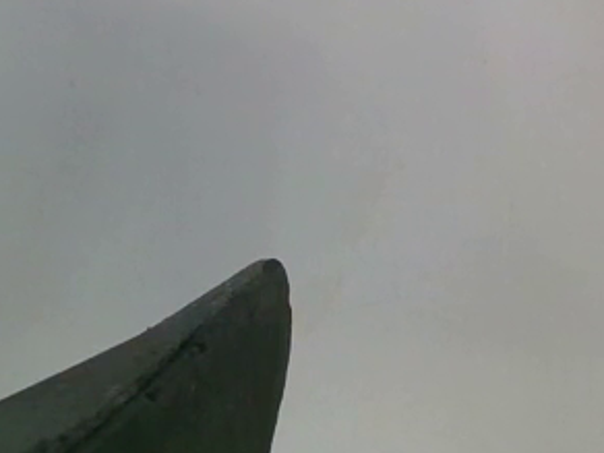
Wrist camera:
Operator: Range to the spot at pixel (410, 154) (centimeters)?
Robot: Depth: 26.2 cm.
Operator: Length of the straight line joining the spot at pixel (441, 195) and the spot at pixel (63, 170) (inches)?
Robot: About 4.0 in apart.
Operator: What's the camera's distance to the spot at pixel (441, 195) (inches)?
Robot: About 10.3 in from the camera.
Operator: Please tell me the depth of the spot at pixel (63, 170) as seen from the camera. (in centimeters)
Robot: I'd estimate 24.4 cm.
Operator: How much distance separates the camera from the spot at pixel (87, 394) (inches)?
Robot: Somewhere near 3.9 in.
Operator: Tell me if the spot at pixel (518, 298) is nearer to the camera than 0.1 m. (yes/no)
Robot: no
